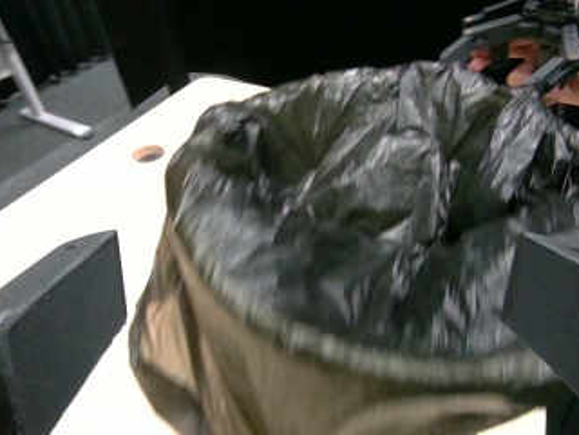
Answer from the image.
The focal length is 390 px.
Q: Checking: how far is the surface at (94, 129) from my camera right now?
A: about 187.2 centimeters
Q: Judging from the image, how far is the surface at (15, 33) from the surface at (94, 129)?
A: about 74.4 centimeters
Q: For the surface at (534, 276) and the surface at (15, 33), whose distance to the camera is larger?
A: the surface at (15, 33)
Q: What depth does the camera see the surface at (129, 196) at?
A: about 49.4 centimeters
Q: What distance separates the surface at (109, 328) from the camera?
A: about 8.3 centimeters
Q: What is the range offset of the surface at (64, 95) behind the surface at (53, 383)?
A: about 208.1 centimeters
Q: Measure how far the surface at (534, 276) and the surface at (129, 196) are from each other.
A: about 48.5 centimeters
